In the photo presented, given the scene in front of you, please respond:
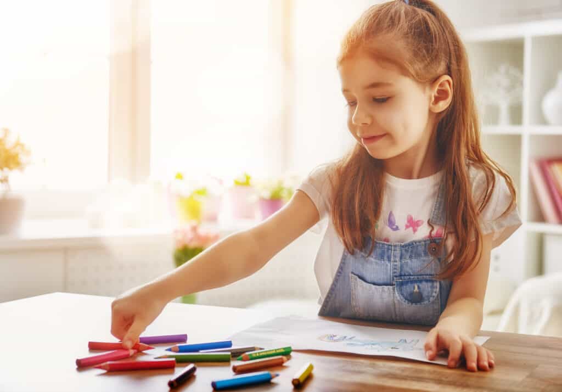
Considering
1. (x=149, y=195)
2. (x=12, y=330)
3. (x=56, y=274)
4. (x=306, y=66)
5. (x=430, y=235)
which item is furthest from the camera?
(x=306, y=66)

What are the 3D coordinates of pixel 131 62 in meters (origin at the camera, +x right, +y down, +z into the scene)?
(-0.56, -0.50, 2.71)

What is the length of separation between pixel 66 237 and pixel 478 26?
203 centimetres

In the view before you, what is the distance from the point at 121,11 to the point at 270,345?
200 cm

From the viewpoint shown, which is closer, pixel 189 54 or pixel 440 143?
pixel 440 143

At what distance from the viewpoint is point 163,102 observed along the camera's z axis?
284 centimetres

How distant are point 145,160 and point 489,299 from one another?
1435 millimetres

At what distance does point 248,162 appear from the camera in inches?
125

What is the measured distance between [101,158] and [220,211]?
52cm

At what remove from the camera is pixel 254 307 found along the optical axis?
2689 mm

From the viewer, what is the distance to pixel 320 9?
10.2ft

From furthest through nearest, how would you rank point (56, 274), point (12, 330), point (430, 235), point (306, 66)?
point (306, 66), point (56, 274), point (430, 235), point (12, 330)

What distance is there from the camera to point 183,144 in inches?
115

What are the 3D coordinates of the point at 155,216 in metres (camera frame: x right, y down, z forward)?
(-0.46, 0.08, 2.65)

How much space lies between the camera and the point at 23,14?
2.45 m

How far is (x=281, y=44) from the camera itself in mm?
3236

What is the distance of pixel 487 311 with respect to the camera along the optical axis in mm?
2770

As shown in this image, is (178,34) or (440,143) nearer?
(440,143)

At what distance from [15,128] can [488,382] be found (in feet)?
6.68

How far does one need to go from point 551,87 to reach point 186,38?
4.91 ft

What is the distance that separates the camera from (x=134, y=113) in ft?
8.96

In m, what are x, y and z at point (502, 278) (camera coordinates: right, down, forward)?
(0.89, 0.33, 2.90)

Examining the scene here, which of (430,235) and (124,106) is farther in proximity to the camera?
(124,106)
